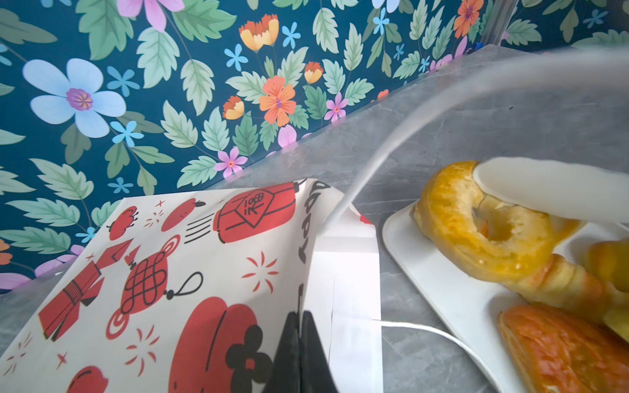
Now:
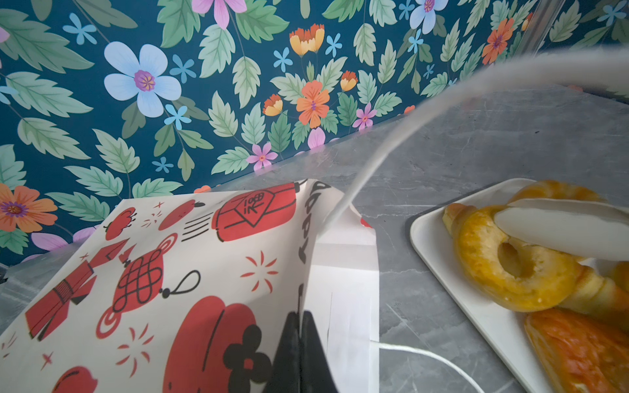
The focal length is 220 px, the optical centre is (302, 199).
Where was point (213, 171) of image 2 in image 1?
[179, 184]
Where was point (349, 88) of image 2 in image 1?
[314, 79]
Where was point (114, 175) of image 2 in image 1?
[67, 204]
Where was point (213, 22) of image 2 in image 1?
[148, 25]
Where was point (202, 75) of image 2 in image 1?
[147, 85]
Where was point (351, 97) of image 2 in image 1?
[318, 89]
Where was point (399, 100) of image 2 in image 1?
[371, 86]
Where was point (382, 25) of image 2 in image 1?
[342, 7]
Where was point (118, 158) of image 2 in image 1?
[67, 185]
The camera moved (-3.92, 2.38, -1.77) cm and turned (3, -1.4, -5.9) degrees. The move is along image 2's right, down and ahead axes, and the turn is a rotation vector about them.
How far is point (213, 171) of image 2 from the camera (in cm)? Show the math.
In image 1: (179, 184)
Lens distortion: small
Without the rotation = (179, 184) rotated by (-3, 1.4, 5.9) degrees = (188, 184)
Shift in x = 188 - 213 = -25 px
Pixels from centre = 188 - 302 = -114 px
Depth = (focal length × move right - pixels from centre × move ahead) / shift = (220 × (-3.92) - (-114) × (-1.77)) / (-25) = (-862.4 - 201.78) / (-25) = -1064.18 / (-25) = 42.6 cm
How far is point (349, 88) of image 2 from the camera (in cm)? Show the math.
In image 1: (314, 79)
Lens distortion: small, but non-square pixels can throw off triangulation
Depth by eye ≈ 43.5 cm
